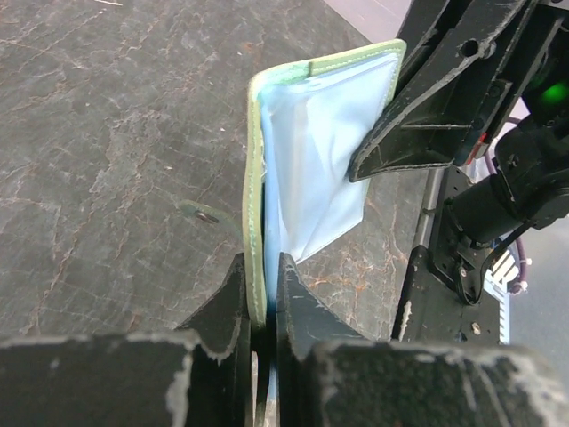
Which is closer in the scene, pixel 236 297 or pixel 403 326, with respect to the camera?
pixel 236 297

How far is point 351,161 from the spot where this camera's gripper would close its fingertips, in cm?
6.7

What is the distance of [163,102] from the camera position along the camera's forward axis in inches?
12.54

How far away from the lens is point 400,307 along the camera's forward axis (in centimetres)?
34.4

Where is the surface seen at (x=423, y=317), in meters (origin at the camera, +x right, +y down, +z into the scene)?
(0.126, 0.094, 0.351)

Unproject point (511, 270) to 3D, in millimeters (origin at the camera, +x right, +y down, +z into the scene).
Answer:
(270, 68, 464)

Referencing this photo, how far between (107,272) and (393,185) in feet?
1.041

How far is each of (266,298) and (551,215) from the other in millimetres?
376

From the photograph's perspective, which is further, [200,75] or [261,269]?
[200,75]

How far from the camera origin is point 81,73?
290 millimetres

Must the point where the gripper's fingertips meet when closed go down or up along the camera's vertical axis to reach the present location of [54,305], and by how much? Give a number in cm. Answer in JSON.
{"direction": "down", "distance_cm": 3.1}

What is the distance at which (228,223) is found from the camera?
11.27 inches

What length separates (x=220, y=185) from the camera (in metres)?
0.306

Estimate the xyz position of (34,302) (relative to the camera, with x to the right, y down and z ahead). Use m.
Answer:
(-0.133, 0.047, 0.198)

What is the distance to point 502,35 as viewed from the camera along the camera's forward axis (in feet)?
0.617

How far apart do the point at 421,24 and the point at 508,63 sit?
52mm

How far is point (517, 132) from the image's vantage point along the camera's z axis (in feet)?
1.228

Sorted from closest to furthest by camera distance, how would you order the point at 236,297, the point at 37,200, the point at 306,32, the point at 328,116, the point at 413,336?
1. the point at 236,297
2. the point at 328,116
3. the point at 37,200
4. the point at 413,336
5. the point at 306,32

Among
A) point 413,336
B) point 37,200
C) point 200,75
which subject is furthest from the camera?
point 200,75

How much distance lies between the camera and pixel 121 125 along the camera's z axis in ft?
0.932

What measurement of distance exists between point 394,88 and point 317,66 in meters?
0.057

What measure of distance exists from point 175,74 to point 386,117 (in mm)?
233

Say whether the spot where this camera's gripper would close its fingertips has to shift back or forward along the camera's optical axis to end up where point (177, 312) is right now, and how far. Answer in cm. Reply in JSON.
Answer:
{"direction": "forward", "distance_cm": 8.7}

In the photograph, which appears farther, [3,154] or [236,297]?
[3,154]

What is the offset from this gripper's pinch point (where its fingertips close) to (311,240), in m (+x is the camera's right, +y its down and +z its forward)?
(0.020, -0.006, 0.040)

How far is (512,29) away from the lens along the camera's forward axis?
185 millimetres
